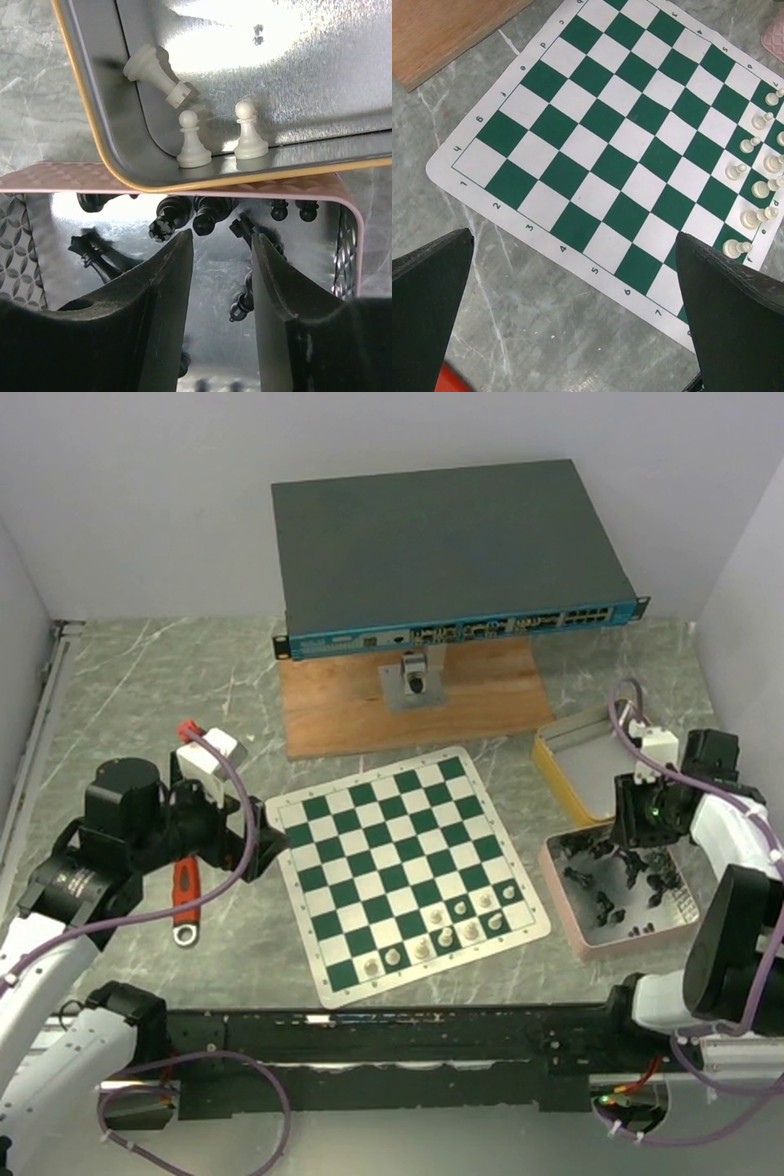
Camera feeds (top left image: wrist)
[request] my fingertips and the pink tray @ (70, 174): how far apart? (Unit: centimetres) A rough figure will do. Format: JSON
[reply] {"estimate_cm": 7}
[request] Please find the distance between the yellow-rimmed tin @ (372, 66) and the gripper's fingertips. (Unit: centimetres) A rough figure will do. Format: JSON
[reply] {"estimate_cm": 10}
